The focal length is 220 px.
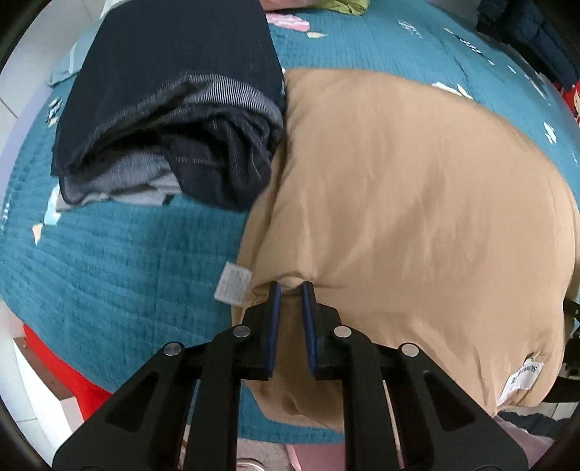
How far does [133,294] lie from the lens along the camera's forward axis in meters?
0.135

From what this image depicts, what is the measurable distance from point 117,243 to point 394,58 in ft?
1.301

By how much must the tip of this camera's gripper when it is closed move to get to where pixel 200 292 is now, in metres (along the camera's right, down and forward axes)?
(-0.060, 0.004, 0.006)

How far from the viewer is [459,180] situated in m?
0.111

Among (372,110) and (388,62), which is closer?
(372,110)

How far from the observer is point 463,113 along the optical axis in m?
0.121

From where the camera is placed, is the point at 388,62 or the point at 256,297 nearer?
the point at 256,297

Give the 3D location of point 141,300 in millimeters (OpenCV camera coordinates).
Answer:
(-112, 50, 134)

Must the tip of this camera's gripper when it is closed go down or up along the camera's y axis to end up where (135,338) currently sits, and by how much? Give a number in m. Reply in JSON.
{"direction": "down", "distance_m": 0.045}

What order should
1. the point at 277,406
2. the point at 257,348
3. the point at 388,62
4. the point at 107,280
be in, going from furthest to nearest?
the point at 388,62 → the point at 107,280 → the point at 277,406 → the point at 257,348

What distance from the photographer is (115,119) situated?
0.080 m

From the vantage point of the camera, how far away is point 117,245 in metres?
0.146

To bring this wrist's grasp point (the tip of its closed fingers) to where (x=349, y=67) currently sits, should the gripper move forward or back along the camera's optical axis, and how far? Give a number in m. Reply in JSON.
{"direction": "forward", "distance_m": 0.073}

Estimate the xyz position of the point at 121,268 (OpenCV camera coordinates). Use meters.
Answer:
(-0.136, 0.028, 0.140)

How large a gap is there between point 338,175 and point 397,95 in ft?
0.272

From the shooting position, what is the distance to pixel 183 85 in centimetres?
8.3

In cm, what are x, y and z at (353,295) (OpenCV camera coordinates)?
(3.3, 3.3, 11.2)

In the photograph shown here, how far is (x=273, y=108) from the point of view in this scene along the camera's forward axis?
11.1 cm

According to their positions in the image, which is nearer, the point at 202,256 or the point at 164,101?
the point at 164,101

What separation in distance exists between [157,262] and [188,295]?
0.036m

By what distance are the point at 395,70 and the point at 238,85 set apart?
9.53 inches

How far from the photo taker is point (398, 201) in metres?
0.116

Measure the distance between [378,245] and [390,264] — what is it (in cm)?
1.3

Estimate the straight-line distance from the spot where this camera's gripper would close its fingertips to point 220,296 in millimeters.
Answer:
46

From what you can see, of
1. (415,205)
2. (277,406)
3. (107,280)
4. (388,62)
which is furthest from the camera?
(388,62)

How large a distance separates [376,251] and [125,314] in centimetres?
18.5

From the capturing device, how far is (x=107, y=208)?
154mm
